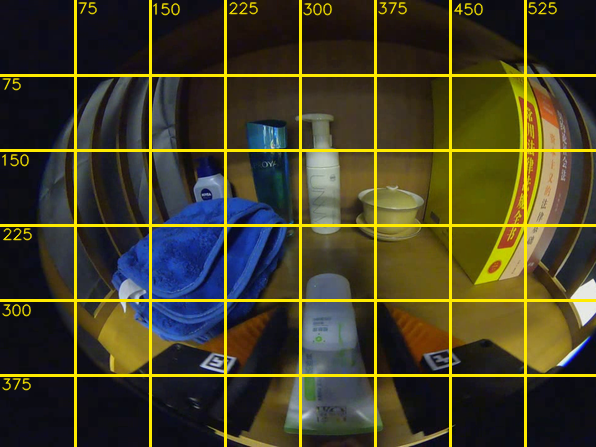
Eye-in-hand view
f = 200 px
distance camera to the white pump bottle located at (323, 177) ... 25.0 centimetres
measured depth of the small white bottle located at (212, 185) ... 29.6 centimetres
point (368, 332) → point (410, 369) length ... 8.2 centimetres
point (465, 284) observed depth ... 14.7 centimetres
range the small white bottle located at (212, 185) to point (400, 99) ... 31.4 centimetres
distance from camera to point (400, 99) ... 20.7 centimetres
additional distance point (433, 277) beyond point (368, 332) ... 3.9 centimetres
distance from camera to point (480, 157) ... 12.6 centimetres
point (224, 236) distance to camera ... 15.5 centimetres
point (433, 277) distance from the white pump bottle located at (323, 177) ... 18.8 centimetres
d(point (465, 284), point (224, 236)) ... 23.7 centimetres
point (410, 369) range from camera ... 5.4 centimetres
